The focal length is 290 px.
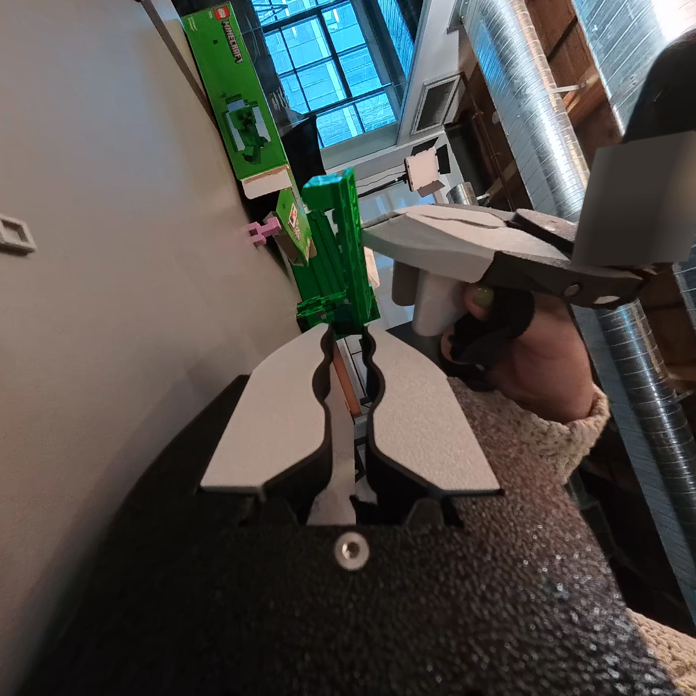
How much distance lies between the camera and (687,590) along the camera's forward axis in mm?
2431

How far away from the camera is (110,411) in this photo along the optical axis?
83 mm

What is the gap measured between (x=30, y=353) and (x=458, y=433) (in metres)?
0.105

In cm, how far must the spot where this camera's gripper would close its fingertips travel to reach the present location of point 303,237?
45.9

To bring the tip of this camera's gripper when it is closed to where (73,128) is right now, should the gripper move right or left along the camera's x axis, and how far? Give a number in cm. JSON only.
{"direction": "left", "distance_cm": 10.5}

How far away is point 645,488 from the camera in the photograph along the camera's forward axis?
2.471 m

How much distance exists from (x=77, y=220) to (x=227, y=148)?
0.396 meters

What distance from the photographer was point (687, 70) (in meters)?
0.120

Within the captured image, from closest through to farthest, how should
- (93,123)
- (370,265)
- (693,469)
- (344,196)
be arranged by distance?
1. (344,196)
2. (93,123)
3. (370,265)
4. (693,469)

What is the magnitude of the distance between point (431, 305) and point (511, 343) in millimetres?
61

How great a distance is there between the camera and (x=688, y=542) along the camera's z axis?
2.276 m

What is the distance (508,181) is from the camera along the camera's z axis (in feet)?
10.920

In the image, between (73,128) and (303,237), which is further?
(303,237)

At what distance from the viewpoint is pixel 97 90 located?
13.7 cm

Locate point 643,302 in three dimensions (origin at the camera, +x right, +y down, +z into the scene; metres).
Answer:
(2.704, -0.419, 2.668)

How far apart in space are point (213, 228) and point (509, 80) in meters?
3.249

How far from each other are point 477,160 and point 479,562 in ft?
16.724

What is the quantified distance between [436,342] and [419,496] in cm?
304.1

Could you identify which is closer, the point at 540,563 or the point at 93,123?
the point at 540,563

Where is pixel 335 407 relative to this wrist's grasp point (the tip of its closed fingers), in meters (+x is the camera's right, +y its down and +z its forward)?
(-0.026, 0.131, 0.450)

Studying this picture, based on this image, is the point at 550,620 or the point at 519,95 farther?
the point at 519,95

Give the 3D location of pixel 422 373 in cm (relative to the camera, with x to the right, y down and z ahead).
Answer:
(2.5, 0.8, 9.7)

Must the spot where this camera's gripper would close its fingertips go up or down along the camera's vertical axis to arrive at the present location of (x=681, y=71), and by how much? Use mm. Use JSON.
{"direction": "up", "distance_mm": 106}

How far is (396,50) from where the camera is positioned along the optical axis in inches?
148.56

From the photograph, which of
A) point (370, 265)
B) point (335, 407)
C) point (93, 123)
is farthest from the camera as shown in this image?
point (370, 265)

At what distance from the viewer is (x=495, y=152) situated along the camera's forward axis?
339.2 cm

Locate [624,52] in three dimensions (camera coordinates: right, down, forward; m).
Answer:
(1.552, -1.660, 1.641)
